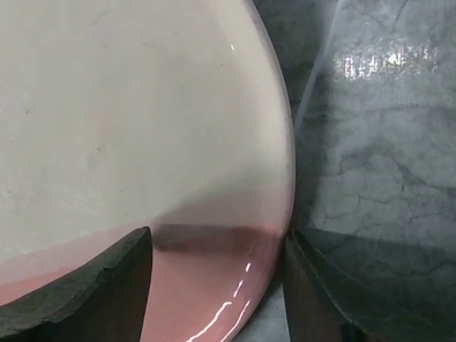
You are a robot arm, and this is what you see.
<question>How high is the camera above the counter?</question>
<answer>13.1 centimetres</answer>
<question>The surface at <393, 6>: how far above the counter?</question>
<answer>0.0 centimetres</answer>
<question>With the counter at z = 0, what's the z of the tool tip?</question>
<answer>1.6 centimetres</answer>
